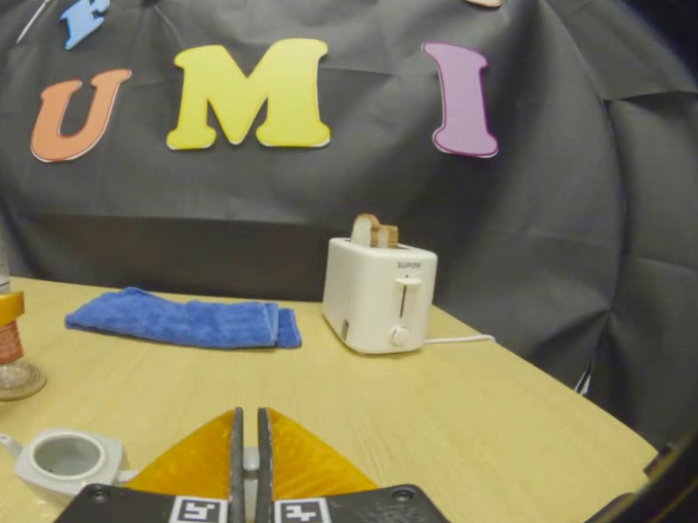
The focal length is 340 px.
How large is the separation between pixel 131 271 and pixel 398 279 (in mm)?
609

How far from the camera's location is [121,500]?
4.8 centimetres

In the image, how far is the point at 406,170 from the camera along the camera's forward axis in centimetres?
66.1

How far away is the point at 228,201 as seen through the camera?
65.3 centimetres

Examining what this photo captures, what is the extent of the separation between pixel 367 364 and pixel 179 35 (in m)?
0.922

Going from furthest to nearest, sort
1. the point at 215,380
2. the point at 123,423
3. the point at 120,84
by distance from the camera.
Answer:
the point at 120,84, the point at 215,380, the point at 123,423

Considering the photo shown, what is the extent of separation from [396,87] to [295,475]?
2.443 ft

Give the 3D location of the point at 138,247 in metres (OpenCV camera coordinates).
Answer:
(-0.468, -0.045, 0.657)

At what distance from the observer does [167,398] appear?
27.6cm

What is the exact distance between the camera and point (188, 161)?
2.088 ft

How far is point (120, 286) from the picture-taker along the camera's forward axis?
679 millimetres

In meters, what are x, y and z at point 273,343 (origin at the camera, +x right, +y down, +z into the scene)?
(-0.102, 0.129, 0.454)

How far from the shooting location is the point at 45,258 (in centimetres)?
62.9

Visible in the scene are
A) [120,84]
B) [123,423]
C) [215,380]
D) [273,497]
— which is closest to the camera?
[273,497]

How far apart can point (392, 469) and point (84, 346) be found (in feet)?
1.383

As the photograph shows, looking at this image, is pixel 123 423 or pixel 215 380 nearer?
pixel 123 423

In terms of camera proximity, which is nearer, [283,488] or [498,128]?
[283,488]

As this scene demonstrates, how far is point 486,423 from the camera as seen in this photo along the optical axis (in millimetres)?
291

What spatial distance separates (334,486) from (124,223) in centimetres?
76.9

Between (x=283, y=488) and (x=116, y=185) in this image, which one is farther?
(x=116, y=185)

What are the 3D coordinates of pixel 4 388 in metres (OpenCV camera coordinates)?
(-0.334, 0.145, 0.180)

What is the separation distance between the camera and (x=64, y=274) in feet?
2.129

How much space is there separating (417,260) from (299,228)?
0.995 ft
